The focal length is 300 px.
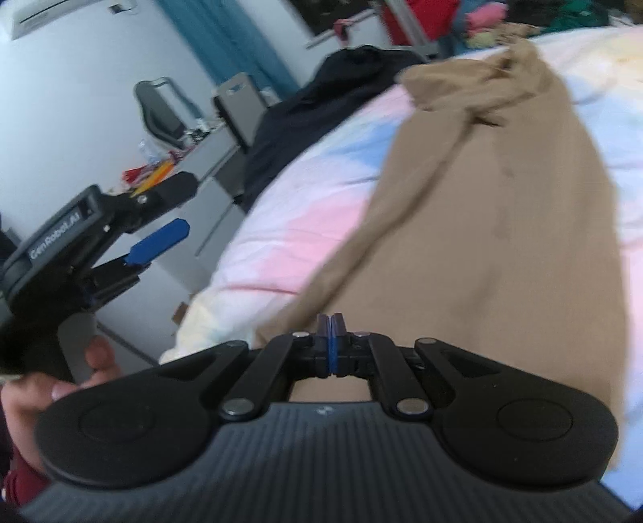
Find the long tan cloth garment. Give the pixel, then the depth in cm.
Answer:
(502,225), 22.3 cm

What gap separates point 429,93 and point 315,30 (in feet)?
5.407

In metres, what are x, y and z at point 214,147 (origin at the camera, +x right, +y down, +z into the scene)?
(-0.537, -0.499, 1.294)

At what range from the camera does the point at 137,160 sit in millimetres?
1349

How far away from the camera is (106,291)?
0.172m

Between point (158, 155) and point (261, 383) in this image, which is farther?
point (158, 155)

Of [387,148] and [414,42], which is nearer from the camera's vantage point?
[387,148]

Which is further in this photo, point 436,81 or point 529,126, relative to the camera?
point 436,81

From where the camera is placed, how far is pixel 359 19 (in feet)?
4.445

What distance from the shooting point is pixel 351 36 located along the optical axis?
1.453m

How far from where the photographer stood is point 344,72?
547 mm

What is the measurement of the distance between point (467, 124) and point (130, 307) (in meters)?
1.491

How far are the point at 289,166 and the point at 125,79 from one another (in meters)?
1.631

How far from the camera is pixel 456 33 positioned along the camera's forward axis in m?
1.066

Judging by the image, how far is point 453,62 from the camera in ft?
1.252

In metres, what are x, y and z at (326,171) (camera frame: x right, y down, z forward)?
(-0.003, -0.133, 0.483)

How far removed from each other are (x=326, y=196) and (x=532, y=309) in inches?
12.74

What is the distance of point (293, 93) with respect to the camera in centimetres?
182.2
